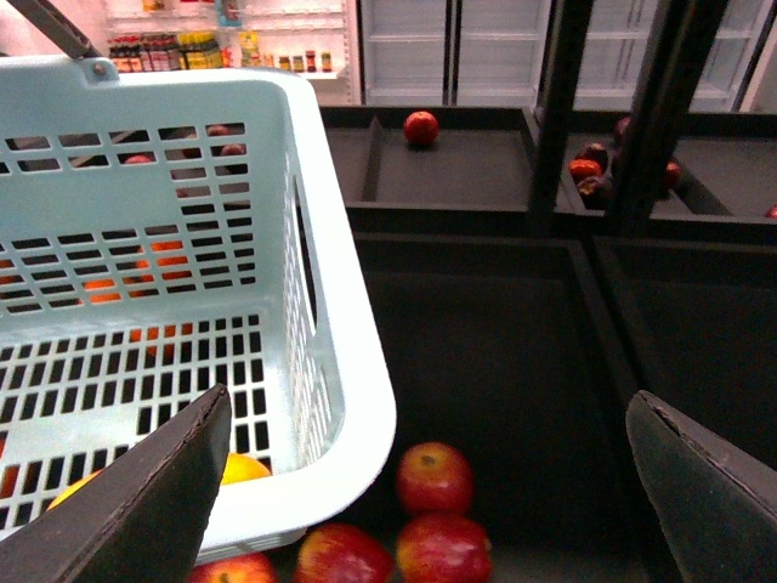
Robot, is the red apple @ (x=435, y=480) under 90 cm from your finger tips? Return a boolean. True
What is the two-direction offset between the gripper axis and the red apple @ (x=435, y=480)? Right 3.4 cm, then down 29.6 cm
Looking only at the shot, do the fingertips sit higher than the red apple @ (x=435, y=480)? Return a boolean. True
